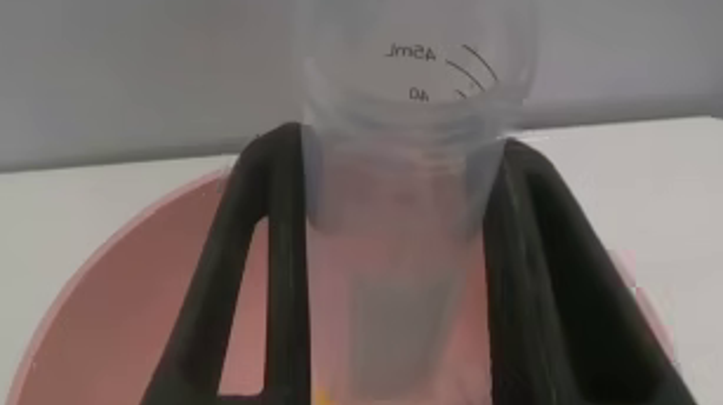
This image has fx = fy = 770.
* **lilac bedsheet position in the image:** lilac bedsheet not visible
* **pink bowl pixel:** <102, 396>
* **the point at <677, 111> depth:** 0.320 m
